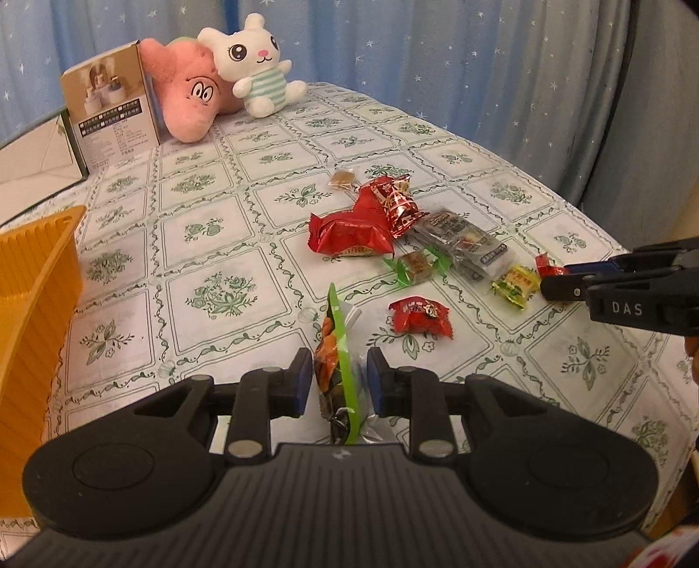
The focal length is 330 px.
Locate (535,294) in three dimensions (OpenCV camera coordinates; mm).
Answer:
(150, 14, 220)

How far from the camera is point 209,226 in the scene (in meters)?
0.282

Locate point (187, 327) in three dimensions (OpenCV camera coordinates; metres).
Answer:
(-0.106, 0.035, 0.206)

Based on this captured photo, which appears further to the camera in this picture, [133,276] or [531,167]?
[531,167]

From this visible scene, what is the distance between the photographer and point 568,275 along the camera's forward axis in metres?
0.183

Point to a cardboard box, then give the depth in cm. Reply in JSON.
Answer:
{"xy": [114, 113], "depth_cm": 36.6}

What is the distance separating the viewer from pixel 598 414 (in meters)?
0.148

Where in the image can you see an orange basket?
(39,279)

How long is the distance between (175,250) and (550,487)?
0.962 feet

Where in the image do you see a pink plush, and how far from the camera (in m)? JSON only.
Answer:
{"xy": [187, 96], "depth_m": 0.409}

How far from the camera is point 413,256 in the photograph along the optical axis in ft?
0.756

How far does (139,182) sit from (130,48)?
8.83 inches

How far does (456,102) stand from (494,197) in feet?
2.174

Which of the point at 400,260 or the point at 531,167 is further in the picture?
the point at 531,167

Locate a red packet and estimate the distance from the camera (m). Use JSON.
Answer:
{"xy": [349, 230], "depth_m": 0.232}

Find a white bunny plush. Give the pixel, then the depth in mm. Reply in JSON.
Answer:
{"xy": [255, 61], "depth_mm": 410}

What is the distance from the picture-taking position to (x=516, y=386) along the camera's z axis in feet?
0.562

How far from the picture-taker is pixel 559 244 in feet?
0.853

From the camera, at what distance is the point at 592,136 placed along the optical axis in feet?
2.699

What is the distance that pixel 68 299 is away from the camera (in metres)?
0.200

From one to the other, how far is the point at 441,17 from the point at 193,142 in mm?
679

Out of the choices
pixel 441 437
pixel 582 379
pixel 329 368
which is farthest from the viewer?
pixel 582 379
